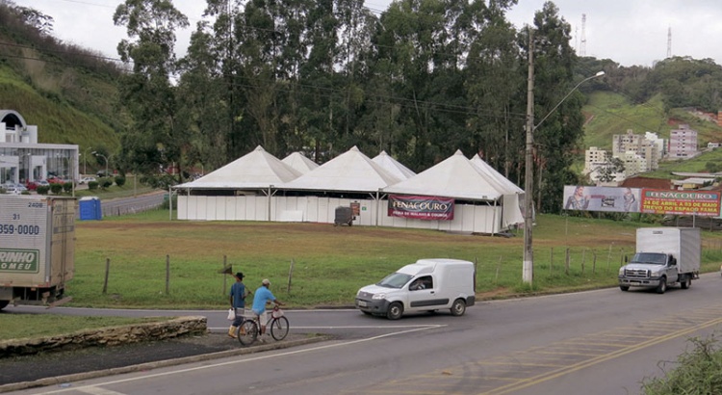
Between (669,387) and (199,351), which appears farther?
(199,351)

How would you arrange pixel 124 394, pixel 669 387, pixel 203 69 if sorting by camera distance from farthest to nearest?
1. pixel 203 69
2. pixel 124 394
3. pixel 669 387

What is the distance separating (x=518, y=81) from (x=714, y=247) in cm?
2657

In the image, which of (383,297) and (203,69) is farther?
(203,69)

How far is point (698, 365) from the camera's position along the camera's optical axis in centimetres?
773

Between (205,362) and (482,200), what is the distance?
42874mm

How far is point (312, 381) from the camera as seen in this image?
13.9m

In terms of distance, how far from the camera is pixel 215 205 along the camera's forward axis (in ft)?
201

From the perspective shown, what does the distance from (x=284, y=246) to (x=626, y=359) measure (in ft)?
87.9

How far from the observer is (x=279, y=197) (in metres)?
60.8

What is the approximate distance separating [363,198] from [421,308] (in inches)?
1457

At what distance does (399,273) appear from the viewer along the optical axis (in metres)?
23.7

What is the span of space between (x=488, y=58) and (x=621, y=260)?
136 feet

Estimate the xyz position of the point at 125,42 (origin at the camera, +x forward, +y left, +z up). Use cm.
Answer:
(7231, 2286, 1501)

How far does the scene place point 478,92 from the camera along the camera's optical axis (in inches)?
3118

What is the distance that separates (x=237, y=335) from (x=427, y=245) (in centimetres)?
2857

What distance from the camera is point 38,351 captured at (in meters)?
14.9

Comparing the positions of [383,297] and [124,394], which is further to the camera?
[383,297]

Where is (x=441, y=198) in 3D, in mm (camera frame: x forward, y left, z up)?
(57531, -6211, -112)

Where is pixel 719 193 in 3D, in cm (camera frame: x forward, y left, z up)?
(6994, -3368, 41)

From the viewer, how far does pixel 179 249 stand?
38.1m

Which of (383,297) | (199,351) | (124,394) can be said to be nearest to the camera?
(124,394)

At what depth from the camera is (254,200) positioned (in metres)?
60.9
